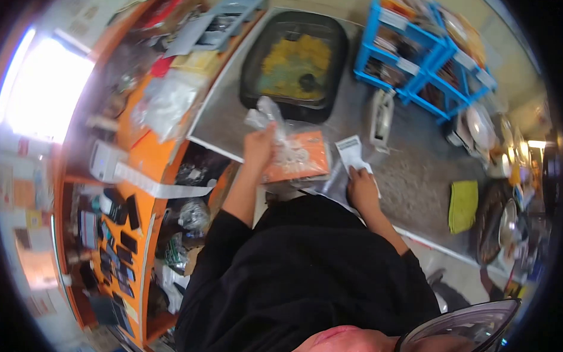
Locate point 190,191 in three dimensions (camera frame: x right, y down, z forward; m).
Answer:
(-0.478, 0.084, 0.879)

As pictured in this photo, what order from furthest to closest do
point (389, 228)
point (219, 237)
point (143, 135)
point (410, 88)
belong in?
point (143, 135), point (410, 88), point (389, 228), point (219, 237)

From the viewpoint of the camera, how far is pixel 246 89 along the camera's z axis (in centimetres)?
53.8

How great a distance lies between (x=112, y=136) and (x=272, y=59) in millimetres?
905

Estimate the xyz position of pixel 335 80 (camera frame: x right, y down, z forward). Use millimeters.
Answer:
(190, -332, 559)

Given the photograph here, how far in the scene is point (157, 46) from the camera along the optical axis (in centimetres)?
64.2

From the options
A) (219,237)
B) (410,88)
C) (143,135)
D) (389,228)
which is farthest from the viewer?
(143,135)

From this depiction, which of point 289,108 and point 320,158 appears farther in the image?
point 289,108

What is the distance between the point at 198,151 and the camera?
116.9 cm

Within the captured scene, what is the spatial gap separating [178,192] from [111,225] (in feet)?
1.587

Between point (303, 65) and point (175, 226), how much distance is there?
4.279 ft

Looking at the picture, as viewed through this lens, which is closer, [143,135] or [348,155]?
[348,155]

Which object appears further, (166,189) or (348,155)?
(166,189)

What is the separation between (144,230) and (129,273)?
0.321m

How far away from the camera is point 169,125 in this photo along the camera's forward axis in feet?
2.017

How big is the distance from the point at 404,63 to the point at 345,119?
278mm

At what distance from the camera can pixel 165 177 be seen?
65.7 centimetres

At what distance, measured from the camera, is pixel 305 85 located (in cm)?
54.2

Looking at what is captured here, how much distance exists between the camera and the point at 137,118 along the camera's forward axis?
2.134 feet

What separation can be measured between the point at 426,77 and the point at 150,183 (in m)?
1.076

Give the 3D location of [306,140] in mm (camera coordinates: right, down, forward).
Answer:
(60, -86, 443)

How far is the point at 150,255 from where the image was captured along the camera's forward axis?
66.0 centimetres

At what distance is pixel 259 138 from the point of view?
391mm
